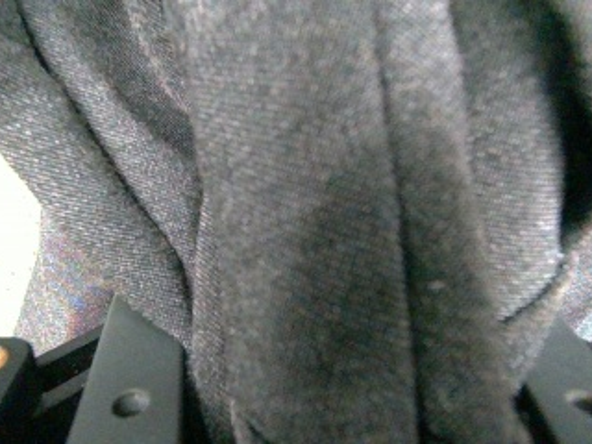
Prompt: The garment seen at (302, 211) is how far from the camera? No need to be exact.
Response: Close to 0.05 m.

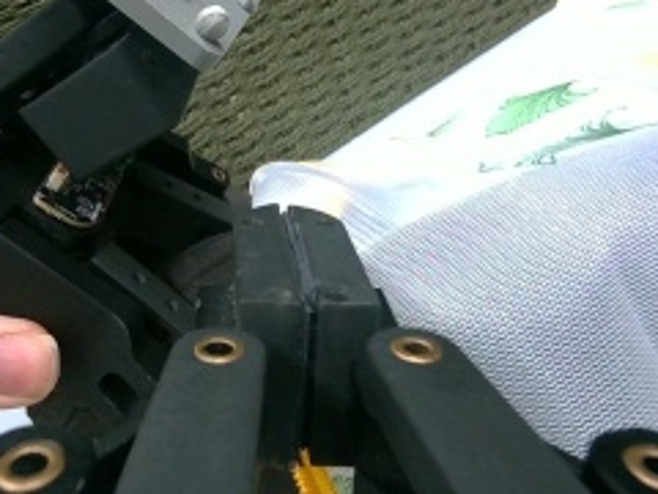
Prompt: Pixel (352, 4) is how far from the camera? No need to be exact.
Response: Close to 0.32 m.

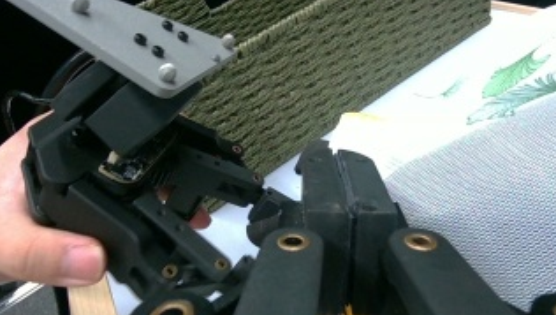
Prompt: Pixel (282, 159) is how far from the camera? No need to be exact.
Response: Close to 0.35 m.

